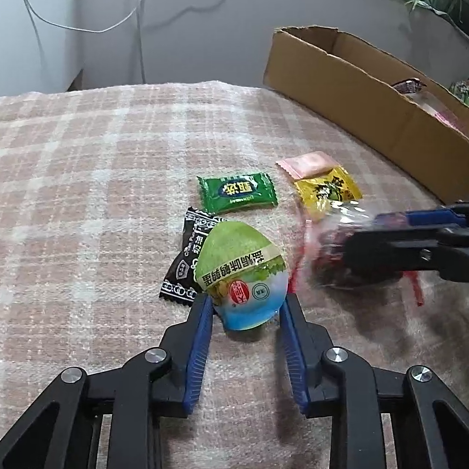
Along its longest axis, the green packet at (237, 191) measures 44 millimetres.
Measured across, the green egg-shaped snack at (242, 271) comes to 36 millimetres.
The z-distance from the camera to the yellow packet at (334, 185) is 177 millimetres.
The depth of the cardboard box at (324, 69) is 212 millimetres.
